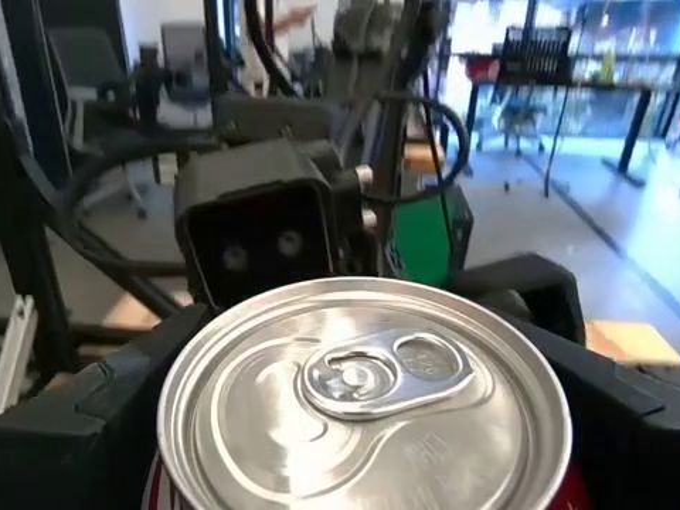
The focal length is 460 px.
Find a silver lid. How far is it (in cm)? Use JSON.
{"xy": [361, 395], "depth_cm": 6.4}
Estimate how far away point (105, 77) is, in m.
3.141
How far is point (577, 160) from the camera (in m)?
4.135
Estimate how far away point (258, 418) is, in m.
0.063
